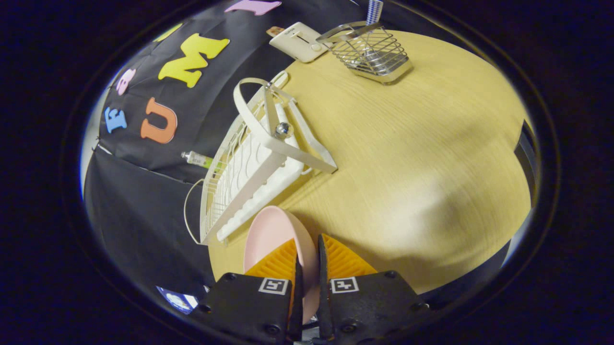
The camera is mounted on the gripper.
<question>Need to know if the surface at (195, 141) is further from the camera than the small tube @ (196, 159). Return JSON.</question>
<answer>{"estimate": true}</answer>
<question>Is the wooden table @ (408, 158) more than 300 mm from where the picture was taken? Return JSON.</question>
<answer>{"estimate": false}</answer>
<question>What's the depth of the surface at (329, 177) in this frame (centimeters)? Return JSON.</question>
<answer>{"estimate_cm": 16.8}</answer>
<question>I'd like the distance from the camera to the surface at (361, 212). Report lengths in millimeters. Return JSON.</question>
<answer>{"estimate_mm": 129}</answer>
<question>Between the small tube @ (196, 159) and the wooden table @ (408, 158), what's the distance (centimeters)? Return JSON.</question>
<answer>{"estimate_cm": 73.7}</answer>
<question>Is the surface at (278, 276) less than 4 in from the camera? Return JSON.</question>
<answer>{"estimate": true}</answer>
